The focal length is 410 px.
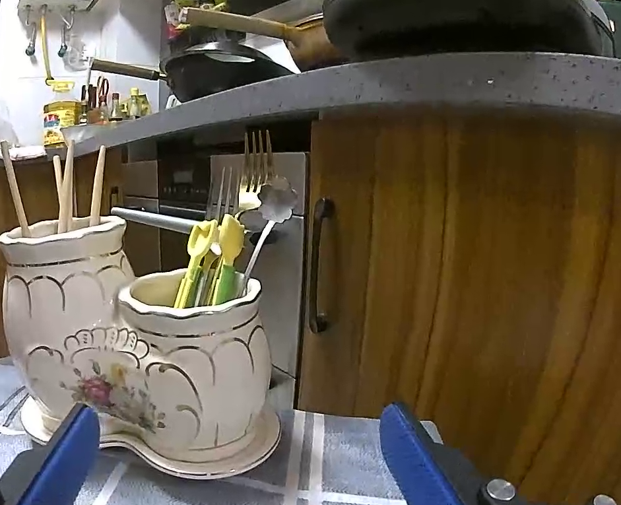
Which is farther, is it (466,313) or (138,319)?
(466,313)

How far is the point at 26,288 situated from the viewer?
0.181 m

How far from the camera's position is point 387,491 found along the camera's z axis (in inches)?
8.55

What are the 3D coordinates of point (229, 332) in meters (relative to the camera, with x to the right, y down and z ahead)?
(-0.040, 0.040, 0.198)

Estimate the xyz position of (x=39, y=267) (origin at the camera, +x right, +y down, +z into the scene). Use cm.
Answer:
(-14.3, 0.4, 18.2)

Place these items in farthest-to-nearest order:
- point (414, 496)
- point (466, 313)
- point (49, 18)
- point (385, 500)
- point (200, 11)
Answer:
point (49, 18) → point (200, 11) → point (466, 313) → point (385, 500) → point (414, 496)

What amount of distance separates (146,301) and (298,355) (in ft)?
1.002

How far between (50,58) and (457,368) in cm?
193.5

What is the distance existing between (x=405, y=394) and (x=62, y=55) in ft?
6.274

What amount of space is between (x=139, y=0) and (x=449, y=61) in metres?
1.744

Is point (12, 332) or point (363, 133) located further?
point (363, 133)

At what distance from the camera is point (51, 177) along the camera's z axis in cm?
110.7

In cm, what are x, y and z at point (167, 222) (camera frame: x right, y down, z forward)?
(-22.2, -5.1, 61.2)

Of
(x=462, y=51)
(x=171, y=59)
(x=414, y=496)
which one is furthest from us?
(x=171, y=59)

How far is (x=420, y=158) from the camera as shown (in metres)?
0.358

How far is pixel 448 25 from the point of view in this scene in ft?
0.930

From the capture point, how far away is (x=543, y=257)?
0.941 ft

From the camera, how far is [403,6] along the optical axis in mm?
290

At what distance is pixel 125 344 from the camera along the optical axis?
19.2 centimetres

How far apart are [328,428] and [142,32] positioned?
1.819 meters

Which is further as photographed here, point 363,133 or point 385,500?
point 363,133

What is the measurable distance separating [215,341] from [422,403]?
0.268m

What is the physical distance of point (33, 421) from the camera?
0.692ft
